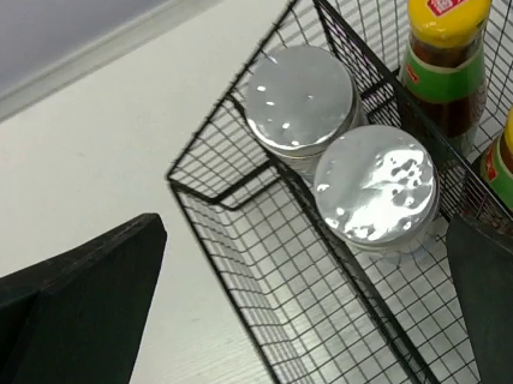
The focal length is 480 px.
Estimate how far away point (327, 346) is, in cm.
37.5
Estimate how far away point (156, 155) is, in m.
0.469
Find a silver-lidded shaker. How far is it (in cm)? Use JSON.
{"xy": [302, 102], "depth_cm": 23.5}
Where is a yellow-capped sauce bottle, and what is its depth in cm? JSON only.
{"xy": [448, 3], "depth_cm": 18.8}
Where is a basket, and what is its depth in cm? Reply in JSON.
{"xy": [361, 340], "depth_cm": 36.9}
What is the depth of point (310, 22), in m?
0.469
